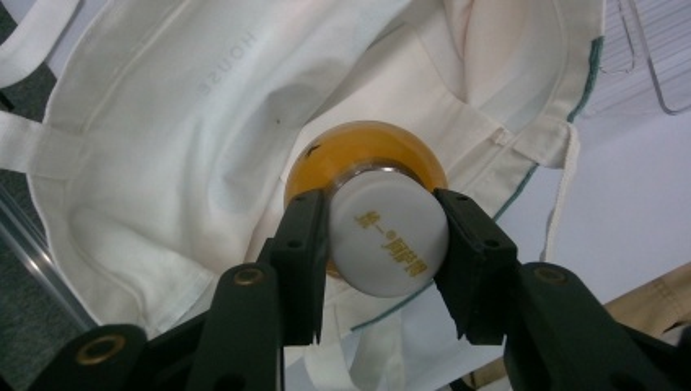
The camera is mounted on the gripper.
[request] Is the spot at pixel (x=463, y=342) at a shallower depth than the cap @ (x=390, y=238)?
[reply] Nope
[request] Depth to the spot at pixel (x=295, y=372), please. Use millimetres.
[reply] 294 mm
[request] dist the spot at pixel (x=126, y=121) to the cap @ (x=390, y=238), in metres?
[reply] 0.194 m
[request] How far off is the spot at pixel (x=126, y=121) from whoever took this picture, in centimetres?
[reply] 20.9 cm
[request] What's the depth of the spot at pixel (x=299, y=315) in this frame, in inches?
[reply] 3.0 in
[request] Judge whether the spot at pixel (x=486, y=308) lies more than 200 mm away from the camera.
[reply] Nope
